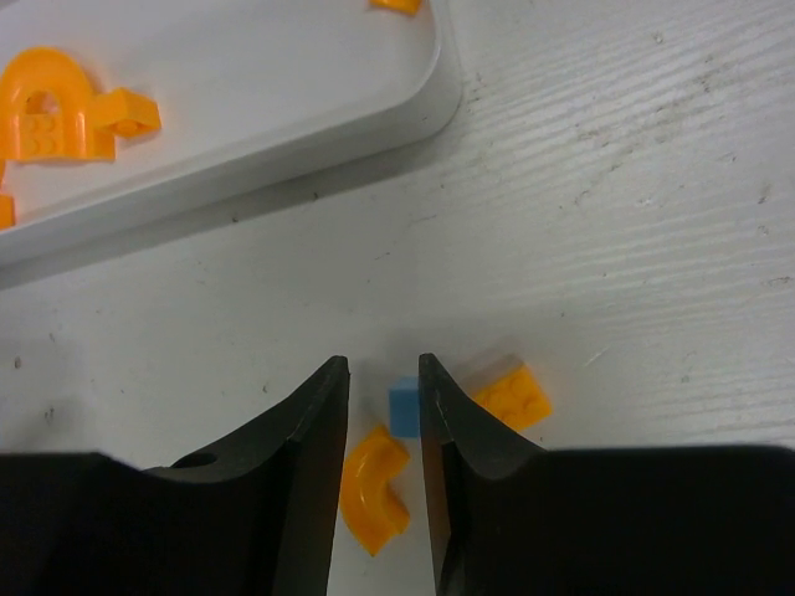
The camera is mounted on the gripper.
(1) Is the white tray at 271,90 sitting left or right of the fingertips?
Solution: left
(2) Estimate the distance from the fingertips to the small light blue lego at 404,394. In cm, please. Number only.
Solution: 1.7
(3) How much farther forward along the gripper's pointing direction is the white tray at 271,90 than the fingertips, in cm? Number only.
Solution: 8.1
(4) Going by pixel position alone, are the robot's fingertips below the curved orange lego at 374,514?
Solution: no
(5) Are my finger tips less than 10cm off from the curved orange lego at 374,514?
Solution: yes
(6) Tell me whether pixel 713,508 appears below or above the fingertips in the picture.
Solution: below
